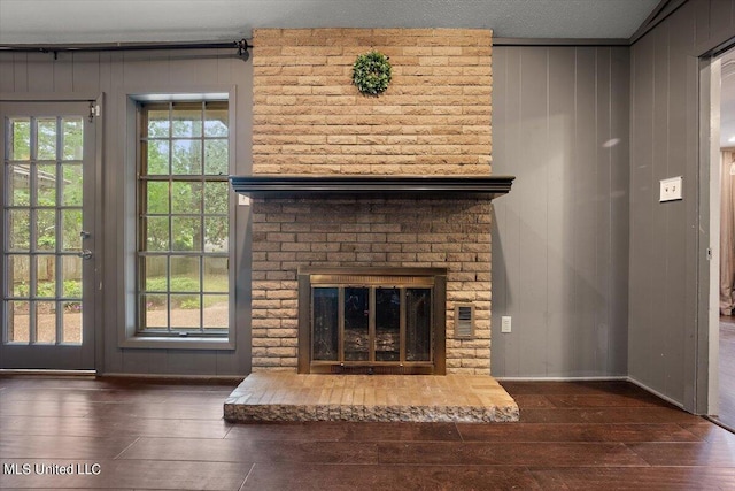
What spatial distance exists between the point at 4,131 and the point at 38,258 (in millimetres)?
1006

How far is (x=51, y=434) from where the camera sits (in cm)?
202

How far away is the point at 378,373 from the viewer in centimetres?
266

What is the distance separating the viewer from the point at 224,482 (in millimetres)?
1621

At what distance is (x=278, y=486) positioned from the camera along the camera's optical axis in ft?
5.20

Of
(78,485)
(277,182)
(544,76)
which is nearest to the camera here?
(78,485)

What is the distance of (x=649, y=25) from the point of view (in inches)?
102

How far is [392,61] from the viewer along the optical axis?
107 inches

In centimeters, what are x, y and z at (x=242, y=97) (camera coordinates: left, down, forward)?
(92, -110, 280)

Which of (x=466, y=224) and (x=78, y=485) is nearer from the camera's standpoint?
(x=78, y=485)

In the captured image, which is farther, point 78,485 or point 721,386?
point 721,386

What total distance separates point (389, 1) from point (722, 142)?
17.5ft

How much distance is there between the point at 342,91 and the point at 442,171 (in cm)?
92

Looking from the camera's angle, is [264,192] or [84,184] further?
[84,184]

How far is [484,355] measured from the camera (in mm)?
2693

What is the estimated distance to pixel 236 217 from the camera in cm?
282

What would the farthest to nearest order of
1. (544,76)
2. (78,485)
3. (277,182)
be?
1. (544,76)
2. (277,182)
3. (78,485)

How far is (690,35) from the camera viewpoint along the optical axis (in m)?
2.29

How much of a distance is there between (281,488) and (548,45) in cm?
324

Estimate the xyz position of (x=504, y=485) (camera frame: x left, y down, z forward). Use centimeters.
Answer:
(-58, 102, 160)

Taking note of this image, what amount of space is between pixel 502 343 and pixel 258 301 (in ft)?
5.97

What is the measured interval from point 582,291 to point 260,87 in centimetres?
281

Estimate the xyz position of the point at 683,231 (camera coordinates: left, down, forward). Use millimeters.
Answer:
(-1944, -85, 2322)
